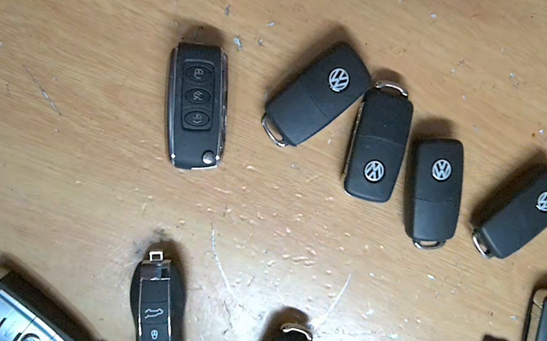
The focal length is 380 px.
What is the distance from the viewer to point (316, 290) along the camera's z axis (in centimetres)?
25.9

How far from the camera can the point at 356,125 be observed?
0.755 ft

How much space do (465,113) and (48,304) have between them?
0.288 meters

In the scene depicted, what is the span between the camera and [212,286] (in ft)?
0.832

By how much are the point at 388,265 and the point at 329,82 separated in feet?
0.410

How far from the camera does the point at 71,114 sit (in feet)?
0.746

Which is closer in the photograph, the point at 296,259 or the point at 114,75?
the point at 114,75

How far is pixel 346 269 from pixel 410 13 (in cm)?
16.2

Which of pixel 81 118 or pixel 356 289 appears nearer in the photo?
pixel 81 118

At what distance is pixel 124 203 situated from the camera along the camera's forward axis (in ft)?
0.786

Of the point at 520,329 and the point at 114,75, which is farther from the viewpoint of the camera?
the point at 520,329

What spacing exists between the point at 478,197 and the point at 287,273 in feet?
0.454

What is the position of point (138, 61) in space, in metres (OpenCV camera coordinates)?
(-0.079, -0.061, 0.224)

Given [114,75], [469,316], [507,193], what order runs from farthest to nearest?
[469,316] → [507,193] → [114,75]

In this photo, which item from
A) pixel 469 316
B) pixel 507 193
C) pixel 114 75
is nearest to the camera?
pixel 114 75

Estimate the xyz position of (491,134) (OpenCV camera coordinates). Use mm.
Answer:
(148, -23, 247)

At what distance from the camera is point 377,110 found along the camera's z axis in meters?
0.224

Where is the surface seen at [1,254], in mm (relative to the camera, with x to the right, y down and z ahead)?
(-164, 47, 241)

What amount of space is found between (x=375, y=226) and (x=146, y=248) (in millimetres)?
149

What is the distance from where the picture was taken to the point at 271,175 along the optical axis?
9.55 inches

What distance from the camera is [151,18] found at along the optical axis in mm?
220

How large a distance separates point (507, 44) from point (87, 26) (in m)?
0.261

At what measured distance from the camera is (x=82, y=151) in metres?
0.232
